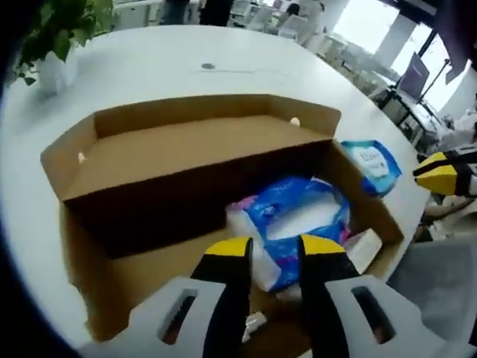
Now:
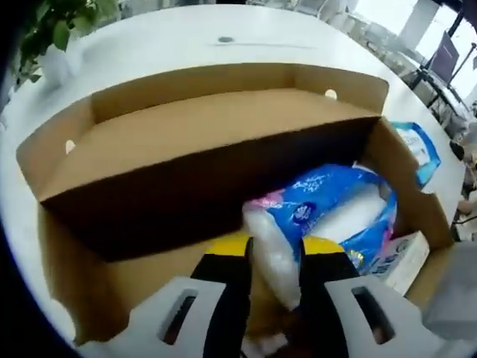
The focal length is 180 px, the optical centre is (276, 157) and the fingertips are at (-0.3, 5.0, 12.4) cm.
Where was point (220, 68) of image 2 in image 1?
[204, 98]
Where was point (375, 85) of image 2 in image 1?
[329, 114]
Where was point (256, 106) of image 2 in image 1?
[235, 132]
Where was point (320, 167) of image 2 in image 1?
[285, 179]
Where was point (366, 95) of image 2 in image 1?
[322, 123]
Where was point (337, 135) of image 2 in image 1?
[299, 154]
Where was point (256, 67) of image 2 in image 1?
[234, 97]
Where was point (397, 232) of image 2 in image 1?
[353, 230]
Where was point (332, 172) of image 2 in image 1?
[294, 183]
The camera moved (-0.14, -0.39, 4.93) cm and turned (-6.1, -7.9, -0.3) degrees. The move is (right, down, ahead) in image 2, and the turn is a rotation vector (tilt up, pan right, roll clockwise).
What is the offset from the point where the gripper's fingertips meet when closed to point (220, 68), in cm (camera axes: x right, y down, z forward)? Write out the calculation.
Match in image 1: (204, 98)
Lens distortion: too large to triangulate
Estimated depth ≈ 19.9 cm
Right of the camera ≈ -7.0 cm
Down from the camera ≈ -11.1 cm
Offset = (right, down, depth) − fingertips = (-7.0, -11.1, 19.9) − (-0.3, 5.0, 12.4) = (-6.7, -16.1, 7.5) cm
Between the fingers? no
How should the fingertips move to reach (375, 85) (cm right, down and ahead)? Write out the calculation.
Match in image 1: (329, 114)
Lens distortion: too large to triangulate
Estimated depth ≈ 15.4 cm
Right of the camera ≈ 10.2 cm
Down from the camera ≈ -7.3 cm
Offset = (right, down, depth) − fingertips = (10.2, -7.3, 15.4) − (-0.3, 5.0, 12.4) = (10.5, -12.3, 3.0) cm
Between the fingers? no
